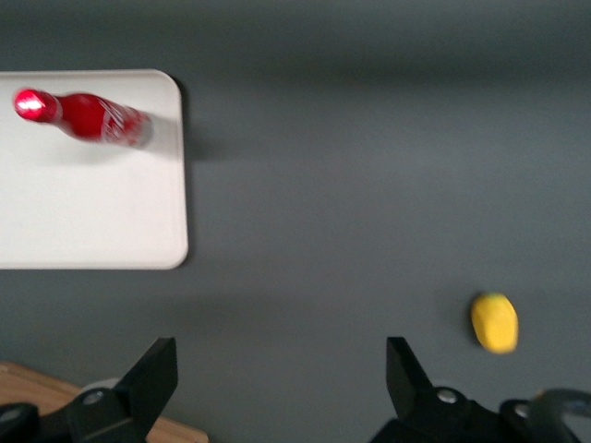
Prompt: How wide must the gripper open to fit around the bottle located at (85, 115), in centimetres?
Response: 4.7

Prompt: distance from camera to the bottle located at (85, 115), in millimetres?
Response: 350

